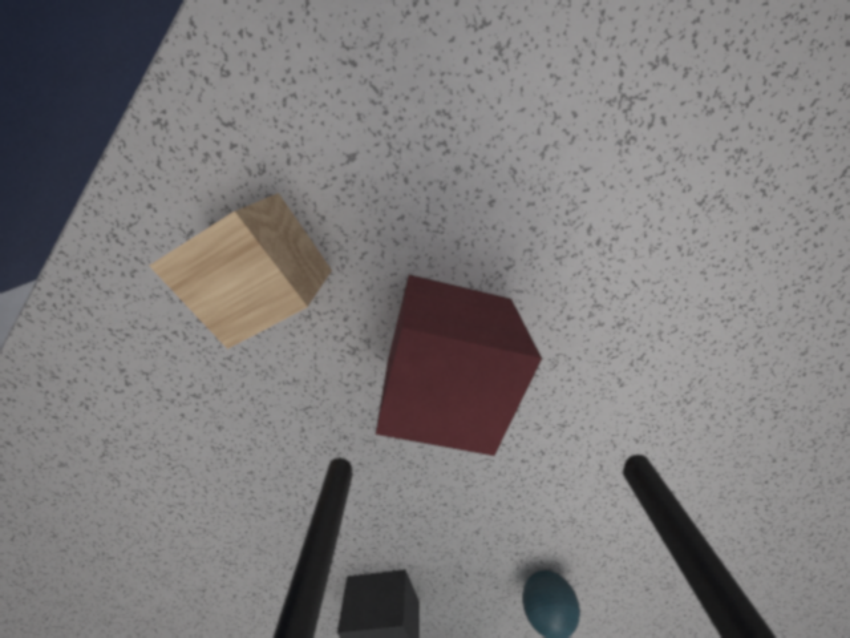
sensor-to-block at x=379, y=606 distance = 0.272 meters
gripper move toward the cube at x=246, y=270 = 0.083 meters to the left; 0.045 meters up; 0.046 meters forward
the block at x=379, y=606 left/right from fingers = 0.054 meters to the left
